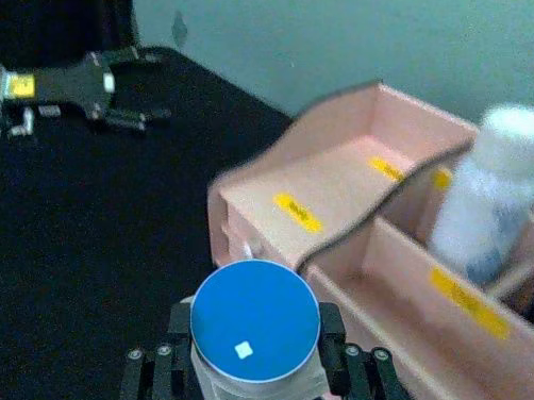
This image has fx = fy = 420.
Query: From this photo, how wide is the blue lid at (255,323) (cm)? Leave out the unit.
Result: 4.5
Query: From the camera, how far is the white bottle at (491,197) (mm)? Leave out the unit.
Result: 224
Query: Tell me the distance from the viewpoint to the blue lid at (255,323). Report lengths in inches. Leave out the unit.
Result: 5.8
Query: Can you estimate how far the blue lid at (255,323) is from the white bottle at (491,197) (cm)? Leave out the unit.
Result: 15.7
